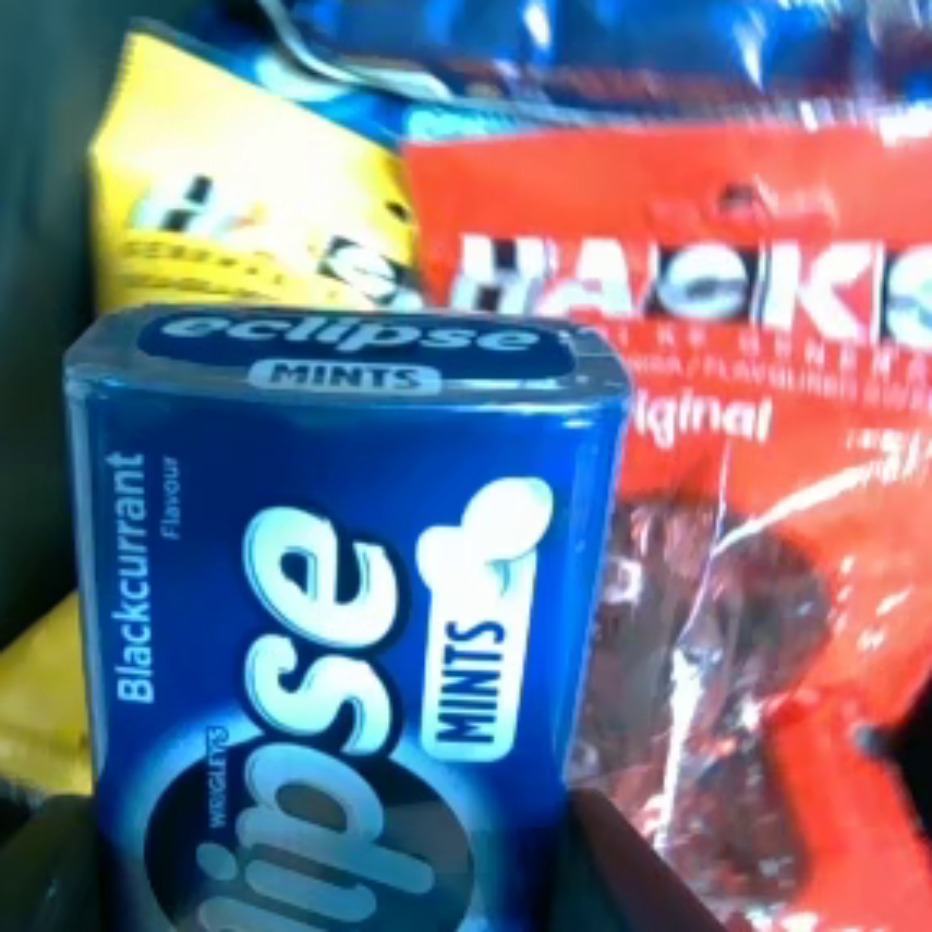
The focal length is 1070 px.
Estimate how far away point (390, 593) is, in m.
0.073
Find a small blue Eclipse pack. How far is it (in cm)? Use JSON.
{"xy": [348, 462], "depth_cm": 6.9}
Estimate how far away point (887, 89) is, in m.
0.188
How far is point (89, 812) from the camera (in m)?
0.090
